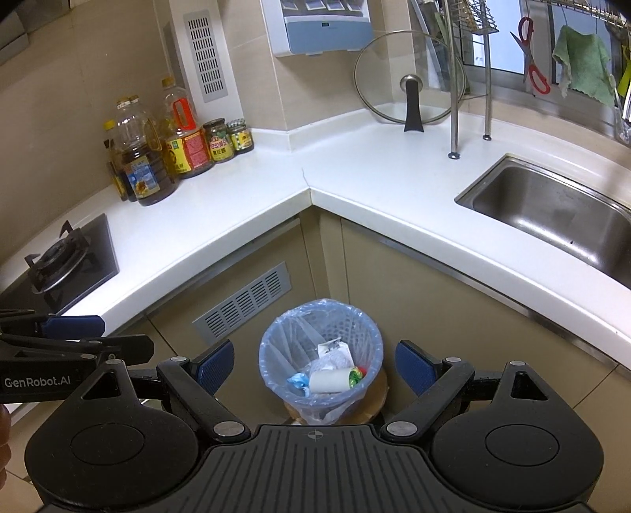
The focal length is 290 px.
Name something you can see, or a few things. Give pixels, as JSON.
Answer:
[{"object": "green cloth", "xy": [583, 63]}, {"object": "black gas stove", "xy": [59, 264]}]

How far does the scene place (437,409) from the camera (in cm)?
6.3

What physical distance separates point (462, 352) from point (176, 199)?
690mm

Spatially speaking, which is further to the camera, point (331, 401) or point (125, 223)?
point (125, 223)

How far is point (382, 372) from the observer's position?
2.262 ft

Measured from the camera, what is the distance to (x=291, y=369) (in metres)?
0.634

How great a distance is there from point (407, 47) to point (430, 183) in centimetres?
61.1

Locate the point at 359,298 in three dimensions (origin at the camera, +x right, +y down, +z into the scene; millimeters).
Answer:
(105, 59, 661)

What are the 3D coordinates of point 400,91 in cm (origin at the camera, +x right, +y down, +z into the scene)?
(30.0, -62.4, 84.0)

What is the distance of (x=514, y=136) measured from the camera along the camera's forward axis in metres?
0.621

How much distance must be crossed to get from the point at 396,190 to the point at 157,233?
46.0 centimetres

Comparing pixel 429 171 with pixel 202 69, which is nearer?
pixel 429 171

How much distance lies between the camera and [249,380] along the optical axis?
68.8 cm

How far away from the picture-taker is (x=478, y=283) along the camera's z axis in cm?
36.0

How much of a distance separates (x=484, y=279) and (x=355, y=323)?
1.062 feet

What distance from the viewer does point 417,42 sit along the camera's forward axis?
2.240 ft

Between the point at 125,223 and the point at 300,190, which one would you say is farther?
the point at 125,223

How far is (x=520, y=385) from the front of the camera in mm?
70
